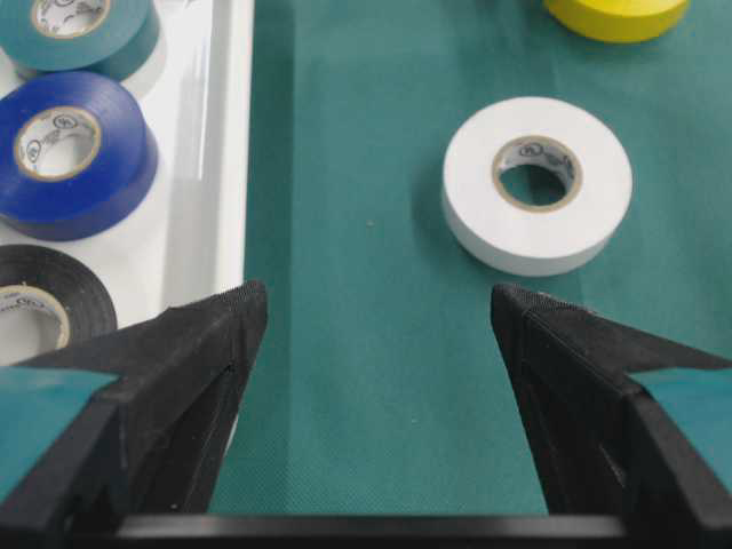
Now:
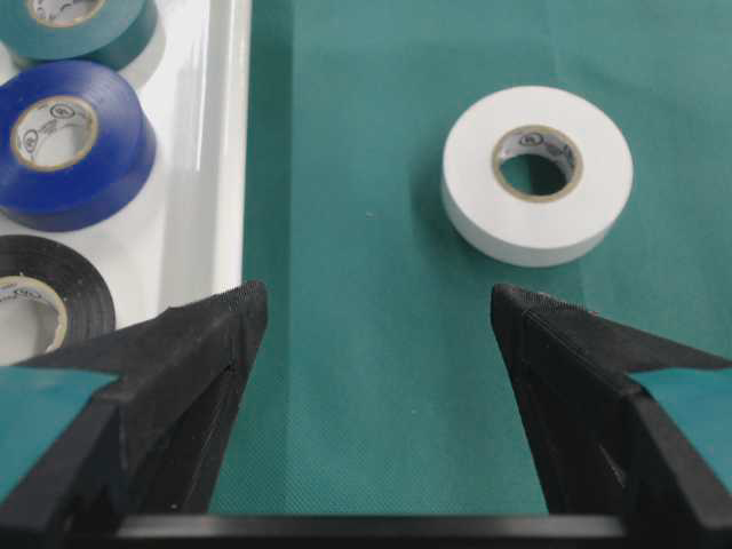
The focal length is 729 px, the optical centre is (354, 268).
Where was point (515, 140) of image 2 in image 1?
[515, 150]
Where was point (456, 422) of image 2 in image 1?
[457, 431]
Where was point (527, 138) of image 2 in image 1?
[527, 149]
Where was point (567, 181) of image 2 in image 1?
[567, 191]
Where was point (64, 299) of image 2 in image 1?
[66, 308]
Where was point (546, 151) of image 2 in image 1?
[546, 161]
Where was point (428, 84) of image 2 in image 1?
[428, 94]
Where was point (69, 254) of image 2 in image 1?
[71, 263]
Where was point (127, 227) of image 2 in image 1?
[129, 236]
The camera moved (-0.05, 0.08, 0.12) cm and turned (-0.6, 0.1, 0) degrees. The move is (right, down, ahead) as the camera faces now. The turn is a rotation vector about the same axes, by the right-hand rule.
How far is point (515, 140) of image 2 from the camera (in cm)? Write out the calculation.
Same point in image 1: (515, 150)
Lens distortion: small
Corrected for the turn = (515, 150) rotated by (0.6, -0.1, 0) degrees = (514, 142)
Parallax in y = 142 - 140 = 2 px, too small to triangulate
Depth by eye: about 30.5 cm
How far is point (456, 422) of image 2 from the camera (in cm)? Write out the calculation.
Same point in image 1: (457, 431)
Lens distortion: small
Corrected for the turn = (457, 431) rotated by (0.6, -0.1, 0) degrees = (455, 423)
Parallax in x = 455 - 456 = -1 px, too small to triangulate
Depth by eye: about 27.2 cm
